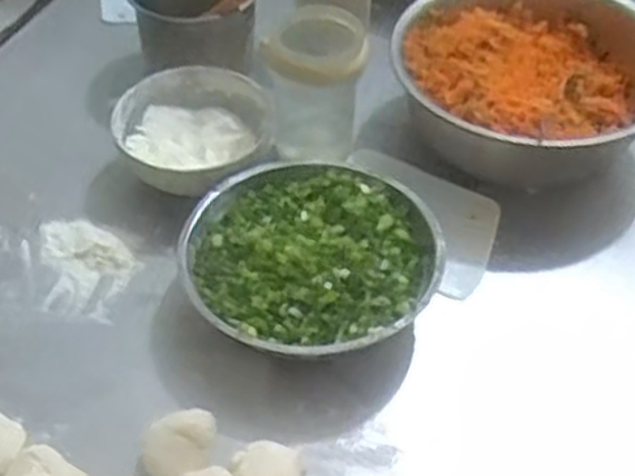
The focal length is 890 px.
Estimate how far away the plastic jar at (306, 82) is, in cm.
76.2
